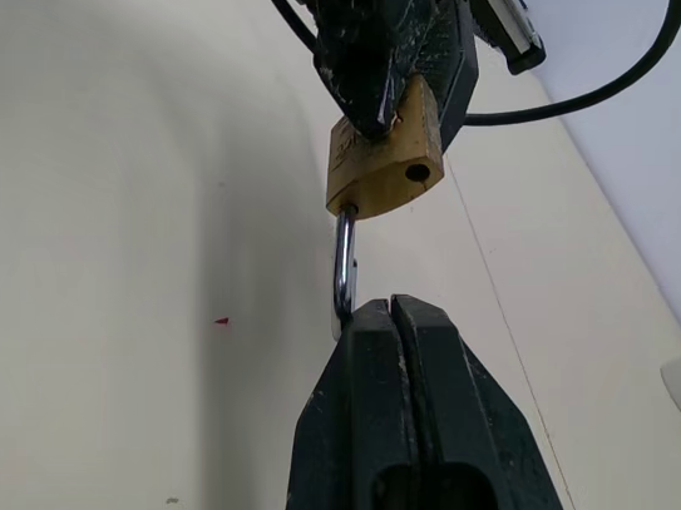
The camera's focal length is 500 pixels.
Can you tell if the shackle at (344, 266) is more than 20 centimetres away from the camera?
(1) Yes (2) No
2
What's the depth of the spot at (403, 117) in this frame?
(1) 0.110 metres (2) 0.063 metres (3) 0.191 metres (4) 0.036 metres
1
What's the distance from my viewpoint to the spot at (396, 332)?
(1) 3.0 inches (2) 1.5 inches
1
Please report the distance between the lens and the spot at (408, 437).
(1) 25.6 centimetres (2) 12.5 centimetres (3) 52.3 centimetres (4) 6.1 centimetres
4
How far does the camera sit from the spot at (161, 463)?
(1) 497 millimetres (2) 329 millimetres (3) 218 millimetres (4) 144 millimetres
4
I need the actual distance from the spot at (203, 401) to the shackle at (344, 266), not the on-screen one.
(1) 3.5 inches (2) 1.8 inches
1
